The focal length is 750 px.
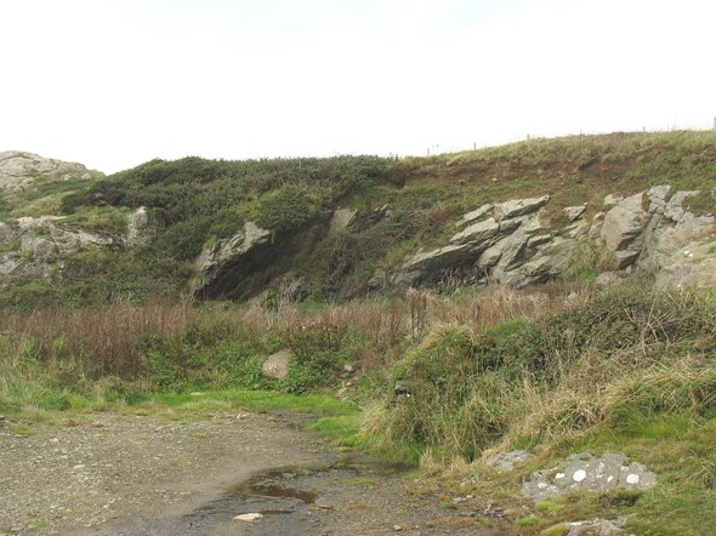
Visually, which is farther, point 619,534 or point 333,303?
point 333,303

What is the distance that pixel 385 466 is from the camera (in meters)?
10.7

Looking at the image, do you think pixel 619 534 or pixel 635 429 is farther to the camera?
pixel 635 429

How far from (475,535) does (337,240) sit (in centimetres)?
2231

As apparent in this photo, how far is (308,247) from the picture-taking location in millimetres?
29567

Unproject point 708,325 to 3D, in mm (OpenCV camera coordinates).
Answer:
(4539, 747, 9752)

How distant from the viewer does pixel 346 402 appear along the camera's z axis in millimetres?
16555

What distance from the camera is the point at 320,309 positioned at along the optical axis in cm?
2449

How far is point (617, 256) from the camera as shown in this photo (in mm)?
23276

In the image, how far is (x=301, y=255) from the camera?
29.4 meters

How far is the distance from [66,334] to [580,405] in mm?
14128

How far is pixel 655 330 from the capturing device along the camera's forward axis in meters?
10.0

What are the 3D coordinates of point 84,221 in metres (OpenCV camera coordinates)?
(-11.49, -1.96, 31.49)

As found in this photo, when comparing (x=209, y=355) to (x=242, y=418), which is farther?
(x=209, y=355)

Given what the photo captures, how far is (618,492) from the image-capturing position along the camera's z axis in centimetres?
726

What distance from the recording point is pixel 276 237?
1142 inches

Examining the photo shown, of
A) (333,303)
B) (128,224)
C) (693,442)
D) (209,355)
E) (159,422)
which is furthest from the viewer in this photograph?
(128,224)

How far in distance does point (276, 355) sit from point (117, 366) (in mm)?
3891

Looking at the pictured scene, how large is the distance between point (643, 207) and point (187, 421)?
16.6 meters

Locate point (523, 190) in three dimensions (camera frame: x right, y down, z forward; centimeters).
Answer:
(627, -292, 2841)

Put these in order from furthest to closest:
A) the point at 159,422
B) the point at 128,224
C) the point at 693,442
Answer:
1. the point at 128,224
2. the point at 159,422
3. the point at 693,442

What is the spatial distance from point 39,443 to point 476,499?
701 cm

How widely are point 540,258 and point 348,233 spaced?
7.75 metres
